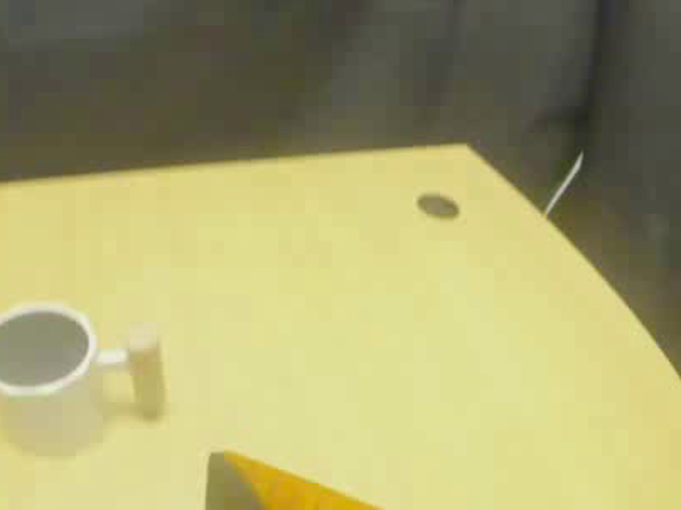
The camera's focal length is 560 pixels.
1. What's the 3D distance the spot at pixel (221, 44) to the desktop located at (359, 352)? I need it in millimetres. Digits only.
469
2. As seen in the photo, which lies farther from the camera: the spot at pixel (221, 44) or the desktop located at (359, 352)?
spot at pixel (221, 44)
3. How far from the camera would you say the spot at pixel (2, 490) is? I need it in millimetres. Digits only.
282
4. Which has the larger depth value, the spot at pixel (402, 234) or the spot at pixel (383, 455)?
spot at pixel (402, 234)
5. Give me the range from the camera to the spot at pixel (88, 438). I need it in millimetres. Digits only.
323
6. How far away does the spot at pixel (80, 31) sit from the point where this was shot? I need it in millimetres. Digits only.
583
